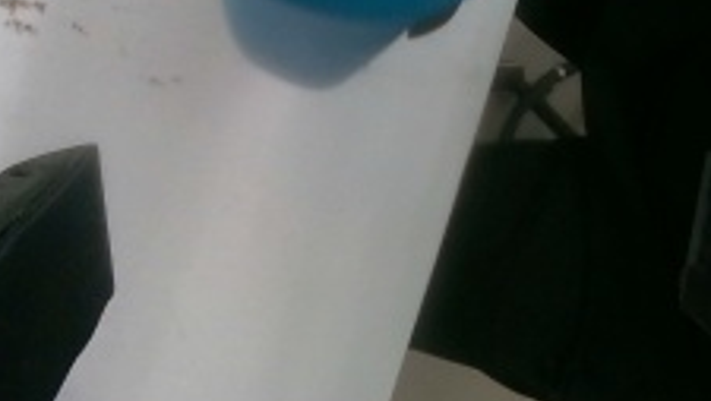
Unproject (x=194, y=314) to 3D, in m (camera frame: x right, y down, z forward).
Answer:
(-0.082, 0.057, 0.353)

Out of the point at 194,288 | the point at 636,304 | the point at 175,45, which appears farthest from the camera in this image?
the point at 636,304

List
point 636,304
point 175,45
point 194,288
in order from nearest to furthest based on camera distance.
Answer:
point 175,45, point 194,288, point 636,304

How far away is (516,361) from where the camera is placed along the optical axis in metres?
0.506

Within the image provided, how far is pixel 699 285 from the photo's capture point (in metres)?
0.095

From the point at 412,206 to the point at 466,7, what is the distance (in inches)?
4.20

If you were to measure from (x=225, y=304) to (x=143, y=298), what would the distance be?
1.62 inches

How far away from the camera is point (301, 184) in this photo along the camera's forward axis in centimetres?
35.0

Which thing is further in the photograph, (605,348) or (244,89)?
(605,348)

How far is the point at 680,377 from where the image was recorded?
0.479 metres

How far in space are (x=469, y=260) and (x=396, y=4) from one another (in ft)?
1.404

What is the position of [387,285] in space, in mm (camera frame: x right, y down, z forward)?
(16, 44, 366)

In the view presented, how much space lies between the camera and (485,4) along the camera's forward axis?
0.350 m

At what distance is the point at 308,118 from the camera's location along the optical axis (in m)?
0.345

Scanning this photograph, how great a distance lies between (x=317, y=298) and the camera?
1.185 ft

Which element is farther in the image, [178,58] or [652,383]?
[652,383]

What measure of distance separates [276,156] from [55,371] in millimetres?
266

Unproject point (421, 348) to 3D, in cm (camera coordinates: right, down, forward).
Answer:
(4.9, 11.1, 53.3)

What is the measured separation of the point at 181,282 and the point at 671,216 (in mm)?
319

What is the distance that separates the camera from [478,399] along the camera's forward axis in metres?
1.029

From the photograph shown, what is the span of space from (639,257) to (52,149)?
0.373 meters

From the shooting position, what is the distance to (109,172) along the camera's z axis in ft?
1.095

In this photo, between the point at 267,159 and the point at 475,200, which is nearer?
the point at 267,159
